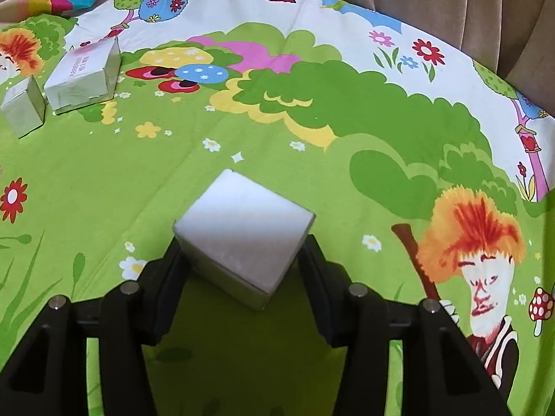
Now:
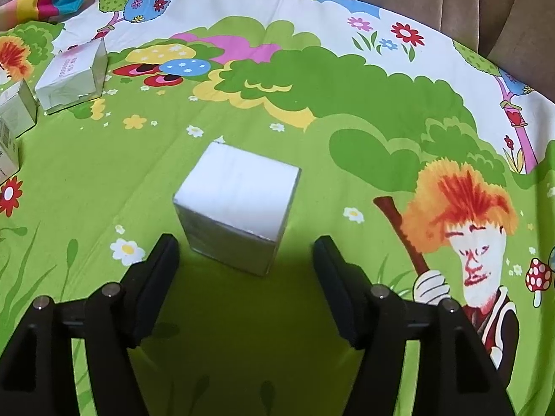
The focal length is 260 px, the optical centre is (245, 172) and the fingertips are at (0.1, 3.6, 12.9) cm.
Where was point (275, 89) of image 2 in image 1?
[295, 104]
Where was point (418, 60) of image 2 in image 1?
[439, 81]
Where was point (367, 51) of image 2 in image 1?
[388, 68]
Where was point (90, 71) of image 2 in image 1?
[103, 72]
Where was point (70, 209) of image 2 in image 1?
[77, 220]
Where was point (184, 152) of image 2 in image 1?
[199, 167]
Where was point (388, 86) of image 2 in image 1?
[408, 107]
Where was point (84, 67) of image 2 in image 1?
[97, 67]
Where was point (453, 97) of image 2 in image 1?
[471, 122]
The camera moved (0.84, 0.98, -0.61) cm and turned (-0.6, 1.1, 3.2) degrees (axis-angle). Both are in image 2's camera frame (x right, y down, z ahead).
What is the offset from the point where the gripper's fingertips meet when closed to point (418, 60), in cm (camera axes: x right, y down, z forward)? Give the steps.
Same point in image 1: (439, 81)
Lens distortion: too large to triangulate
Depth by eye ≈ 22.3 cm
Right of the camera ≈ 19.3 cm
Down from the camera ≈ -12.5 cm
From the fingertips = (right, down, depth) - fingertips = (19.3, -12.5, 22.3) - (0.1, 3.6, 12.9) = (19.2, -16.1, 9.4) cm
Between the fingers? no
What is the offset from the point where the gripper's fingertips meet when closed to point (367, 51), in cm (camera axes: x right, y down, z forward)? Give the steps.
Same point in image 1: (388, 68)
Lens distortion: too large to triangulate
Depth by eye ≈ 23.9 cm
Right of the camera ≈ 13.3 cm
Down from the camera ≈ -13.3 cm
From the fingertips = (right, down, depth) - fingertips = (13.3, -13.3, 23.9) - (0.1, 3.6, 12.9) = (13.2, -16.9, 11.0) cm
Between the fingers? no
